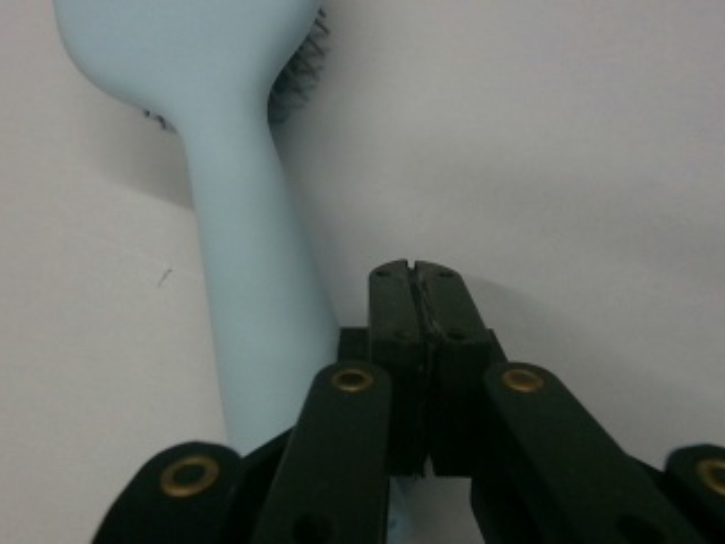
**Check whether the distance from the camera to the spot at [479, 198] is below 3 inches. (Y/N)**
N

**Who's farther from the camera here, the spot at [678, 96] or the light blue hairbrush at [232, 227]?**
spot at [678, 96]

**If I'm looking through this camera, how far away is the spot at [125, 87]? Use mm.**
119

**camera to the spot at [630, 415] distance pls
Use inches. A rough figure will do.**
4

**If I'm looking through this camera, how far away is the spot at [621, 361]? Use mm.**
108

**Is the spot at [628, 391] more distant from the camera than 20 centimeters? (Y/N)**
N

